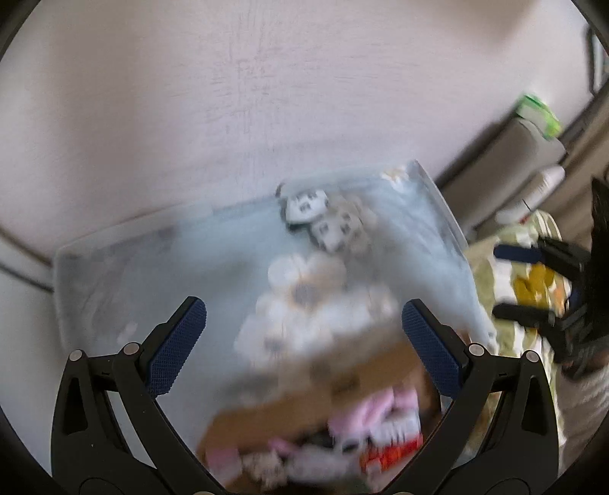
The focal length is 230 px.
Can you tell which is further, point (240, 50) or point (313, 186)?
point (313, 186)

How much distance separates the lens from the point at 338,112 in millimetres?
199

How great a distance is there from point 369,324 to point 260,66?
313 mm

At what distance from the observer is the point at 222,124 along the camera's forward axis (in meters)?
0.177

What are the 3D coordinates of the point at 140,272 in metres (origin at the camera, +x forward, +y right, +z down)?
(0.260, -0.222, 0.041)

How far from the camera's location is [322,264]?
0.319 meters

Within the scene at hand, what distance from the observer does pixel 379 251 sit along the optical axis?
0.345 meters

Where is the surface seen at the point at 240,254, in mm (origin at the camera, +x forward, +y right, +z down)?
(302, -85, 17)

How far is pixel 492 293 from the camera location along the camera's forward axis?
1.541 feet

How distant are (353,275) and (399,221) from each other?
0.442 ft

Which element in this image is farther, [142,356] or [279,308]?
[279,308]

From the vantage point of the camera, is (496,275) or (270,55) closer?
(270,55)

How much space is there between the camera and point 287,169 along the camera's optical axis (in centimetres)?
26.0

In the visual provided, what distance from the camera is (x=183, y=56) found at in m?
0.106

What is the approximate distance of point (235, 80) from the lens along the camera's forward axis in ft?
0.465

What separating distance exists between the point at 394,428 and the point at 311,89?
1.202 ft

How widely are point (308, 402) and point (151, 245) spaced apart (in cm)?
27.9

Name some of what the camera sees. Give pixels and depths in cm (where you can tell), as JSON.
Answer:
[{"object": "pale table", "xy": [228, 95], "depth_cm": 15.2}, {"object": "clear plastic bin", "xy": [438, 198]}, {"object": "red-and-white pack", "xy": [396, 453]}, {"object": "brown cardboard box", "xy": [289, 411], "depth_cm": 18.1}]
